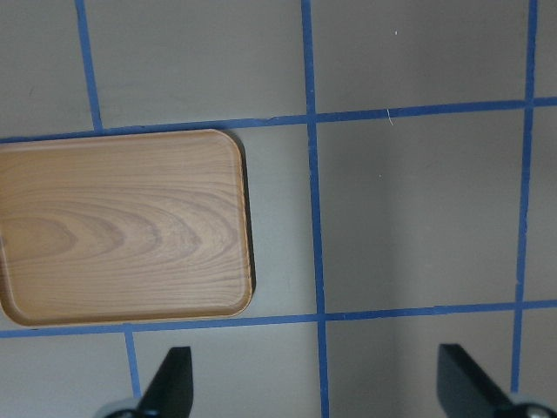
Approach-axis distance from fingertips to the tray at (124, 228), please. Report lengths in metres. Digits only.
0.322
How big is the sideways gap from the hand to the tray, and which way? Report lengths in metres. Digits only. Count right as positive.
-0.199
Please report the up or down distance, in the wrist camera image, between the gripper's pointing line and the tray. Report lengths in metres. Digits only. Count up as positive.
0.002
